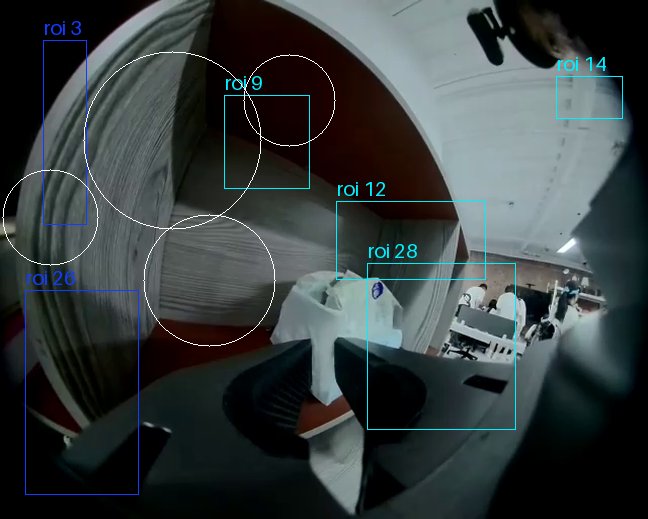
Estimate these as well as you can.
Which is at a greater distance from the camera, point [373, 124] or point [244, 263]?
point [244, 263]
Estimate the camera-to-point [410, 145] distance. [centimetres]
9.4 centimeters
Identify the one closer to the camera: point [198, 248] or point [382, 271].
point [198, 248]
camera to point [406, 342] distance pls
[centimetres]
19.9 centimeters
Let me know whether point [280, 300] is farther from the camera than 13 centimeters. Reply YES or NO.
YES
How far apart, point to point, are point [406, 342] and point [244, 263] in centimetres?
24.7 centimeters
